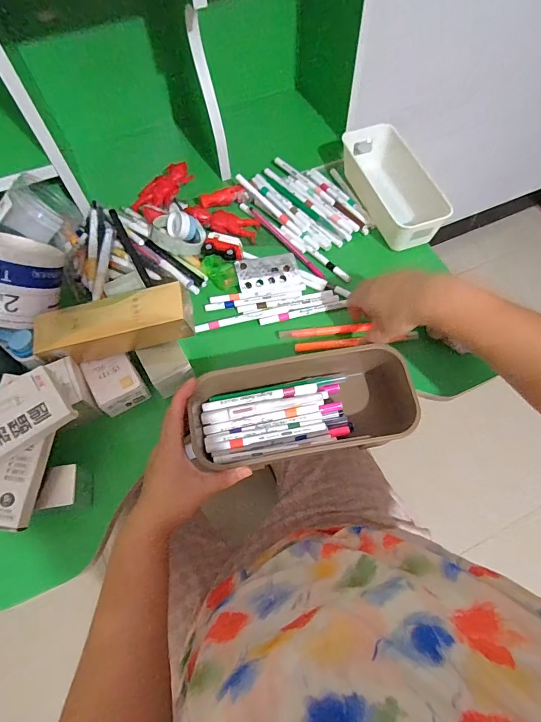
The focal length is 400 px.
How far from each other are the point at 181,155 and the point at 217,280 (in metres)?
0.329

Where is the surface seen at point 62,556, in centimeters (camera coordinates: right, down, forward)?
(-22.2, 21.1, 42.9)

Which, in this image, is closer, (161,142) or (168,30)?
(168,30)

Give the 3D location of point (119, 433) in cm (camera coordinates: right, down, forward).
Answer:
(-18.1, 8.9, 48.9)

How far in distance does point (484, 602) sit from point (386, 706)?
0.094 metres

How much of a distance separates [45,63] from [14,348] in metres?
0.442

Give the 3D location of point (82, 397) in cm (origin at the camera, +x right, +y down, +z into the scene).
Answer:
(-20.9, 4.2, 45.8)

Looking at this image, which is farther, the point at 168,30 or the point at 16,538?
the point at 168,30

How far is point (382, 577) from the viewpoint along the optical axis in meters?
0.331

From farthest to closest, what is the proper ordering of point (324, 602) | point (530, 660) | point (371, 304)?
point (371, 304), point (324, 602), point (530, 660)

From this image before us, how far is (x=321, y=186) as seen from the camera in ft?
2.101

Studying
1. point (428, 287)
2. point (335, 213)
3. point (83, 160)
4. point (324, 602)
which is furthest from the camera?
point (83, 160)

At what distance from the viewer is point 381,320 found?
0.442 meters

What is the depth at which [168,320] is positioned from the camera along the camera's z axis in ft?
1.492

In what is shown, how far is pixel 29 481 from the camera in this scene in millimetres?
405

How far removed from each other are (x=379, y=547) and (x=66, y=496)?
0.327 m

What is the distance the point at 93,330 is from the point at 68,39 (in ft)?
1.524

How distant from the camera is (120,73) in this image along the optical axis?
668mm

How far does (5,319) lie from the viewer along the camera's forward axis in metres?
0.465

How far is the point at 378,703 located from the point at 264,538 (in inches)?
13.46

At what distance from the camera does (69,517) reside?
43.8 centimetres

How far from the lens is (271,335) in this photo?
54.0cm

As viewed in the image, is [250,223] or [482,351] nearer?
[482,351]
